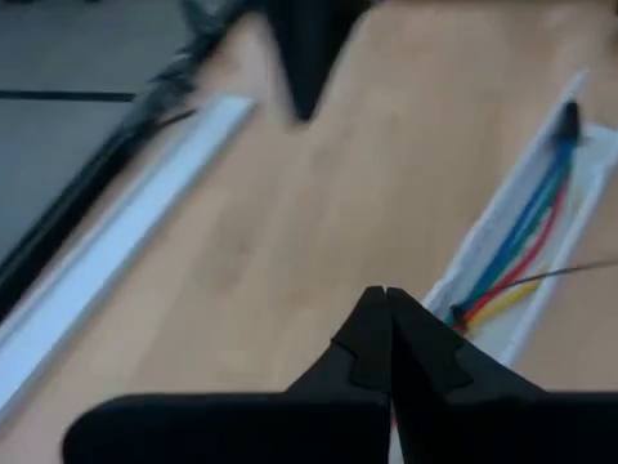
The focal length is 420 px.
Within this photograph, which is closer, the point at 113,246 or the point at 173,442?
the point at 173,442

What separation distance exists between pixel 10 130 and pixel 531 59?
2.32 m

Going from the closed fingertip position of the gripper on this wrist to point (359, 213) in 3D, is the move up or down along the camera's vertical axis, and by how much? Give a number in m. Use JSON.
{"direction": "up", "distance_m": 0.034}

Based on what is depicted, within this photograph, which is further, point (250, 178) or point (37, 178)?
point (37, 178)

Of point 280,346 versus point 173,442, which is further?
point 280,346

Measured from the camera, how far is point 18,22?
9.275ft

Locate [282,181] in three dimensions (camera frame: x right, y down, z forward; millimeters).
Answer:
(-22, -44, 363)

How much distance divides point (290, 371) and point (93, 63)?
99.16 inches

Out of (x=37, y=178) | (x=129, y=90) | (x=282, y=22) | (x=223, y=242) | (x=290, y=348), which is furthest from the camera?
(x=129, y=90)

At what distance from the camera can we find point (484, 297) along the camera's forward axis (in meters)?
0.26

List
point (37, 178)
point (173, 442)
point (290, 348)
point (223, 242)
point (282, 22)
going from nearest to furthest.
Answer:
point (173, 442)
point (282, 22)
point (290, 348)
point (223, 242)
point (37, 178)

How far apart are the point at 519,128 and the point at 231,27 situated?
39.9 centimetres

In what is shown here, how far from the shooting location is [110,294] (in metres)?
0.33

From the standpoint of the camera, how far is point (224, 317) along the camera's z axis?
0.960 ft

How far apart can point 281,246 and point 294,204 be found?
0.138ft

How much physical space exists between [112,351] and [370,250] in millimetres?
190

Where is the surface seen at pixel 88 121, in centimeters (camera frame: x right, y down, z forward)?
(-98.2, -49.3, 197.1)

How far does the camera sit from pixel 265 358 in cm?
26.7

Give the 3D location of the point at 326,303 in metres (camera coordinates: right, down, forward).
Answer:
(0.012, 0.048, 0.281)

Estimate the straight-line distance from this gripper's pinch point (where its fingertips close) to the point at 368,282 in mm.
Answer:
177

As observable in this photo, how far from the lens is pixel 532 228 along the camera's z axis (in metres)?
0.28

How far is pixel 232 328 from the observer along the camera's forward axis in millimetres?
286

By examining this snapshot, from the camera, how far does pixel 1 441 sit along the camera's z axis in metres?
0.28

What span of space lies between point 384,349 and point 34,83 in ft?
9.03

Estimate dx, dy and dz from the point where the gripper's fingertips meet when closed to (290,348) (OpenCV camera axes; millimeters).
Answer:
(-33, 54, 159)

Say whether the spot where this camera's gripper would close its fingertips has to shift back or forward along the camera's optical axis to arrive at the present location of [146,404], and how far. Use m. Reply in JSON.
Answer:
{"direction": "back", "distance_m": 0.071}

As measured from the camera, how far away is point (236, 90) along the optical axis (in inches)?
18.28
